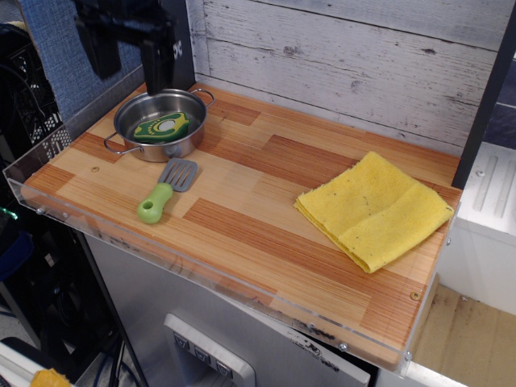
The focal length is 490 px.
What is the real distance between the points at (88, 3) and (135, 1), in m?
0.044
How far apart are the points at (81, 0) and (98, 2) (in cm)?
2.8
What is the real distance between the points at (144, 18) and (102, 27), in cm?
5.2
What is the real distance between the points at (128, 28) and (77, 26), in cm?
4.2
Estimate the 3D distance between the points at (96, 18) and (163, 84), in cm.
7.5
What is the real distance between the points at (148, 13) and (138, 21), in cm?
1.2
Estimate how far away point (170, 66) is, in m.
0.410
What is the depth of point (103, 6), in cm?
37.8
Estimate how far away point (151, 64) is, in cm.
38.5
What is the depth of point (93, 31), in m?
0.402
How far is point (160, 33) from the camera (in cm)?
37.6
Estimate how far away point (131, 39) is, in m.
0.393
